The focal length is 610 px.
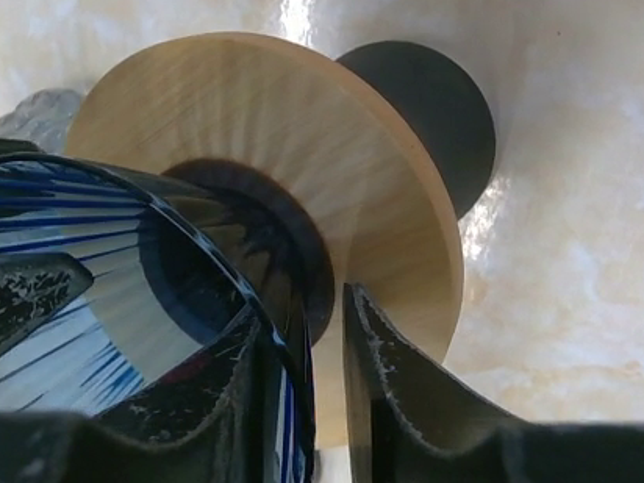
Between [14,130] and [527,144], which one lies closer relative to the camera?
[527,144]

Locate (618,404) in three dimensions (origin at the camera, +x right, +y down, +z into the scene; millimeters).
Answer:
(138, 76, 286)

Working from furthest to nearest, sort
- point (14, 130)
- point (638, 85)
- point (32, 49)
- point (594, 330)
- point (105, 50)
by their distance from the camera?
1. point (32, 49)
2. point (105, 50)
3. point (14, 130)
4. point (594, 330)
5. point (638, 85)

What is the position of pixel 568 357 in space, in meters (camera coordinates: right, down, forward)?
(0.116, 0.054, 0.288)

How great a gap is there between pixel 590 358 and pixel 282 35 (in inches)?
8.30

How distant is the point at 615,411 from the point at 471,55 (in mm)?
178

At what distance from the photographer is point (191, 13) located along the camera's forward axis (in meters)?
0.310

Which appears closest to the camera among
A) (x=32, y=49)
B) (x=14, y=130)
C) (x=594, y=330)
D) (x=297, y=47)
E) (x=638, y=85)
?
(x=297, y=47)

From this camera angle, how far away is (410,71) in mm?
253

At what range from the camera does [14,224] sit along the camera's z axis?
16.0cm

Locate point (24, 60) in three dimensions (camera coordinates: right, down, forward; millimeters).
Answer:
(-186, -114, 379)

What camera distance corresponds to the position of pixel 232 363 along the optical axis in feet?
0.311

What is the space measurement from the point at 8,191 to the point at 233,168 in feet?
0.192

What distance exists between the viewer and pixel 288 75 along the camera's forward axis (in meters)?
0.136

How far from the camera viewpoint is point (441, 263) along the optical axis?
144 millimetres

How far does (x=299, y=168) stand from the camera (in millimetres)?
144

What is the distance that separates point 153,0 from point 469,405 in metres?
0.301

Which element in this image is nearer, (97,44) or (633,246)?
(633,246)

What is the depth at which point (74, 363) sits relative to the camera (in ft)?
0.601

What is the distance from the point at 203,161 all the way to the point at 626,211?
0.184 metres

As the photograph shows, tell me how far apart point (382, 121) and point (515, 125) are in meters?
0.144

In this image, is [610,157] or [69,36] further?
[69,36]

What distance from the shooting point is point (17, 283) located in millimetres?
130
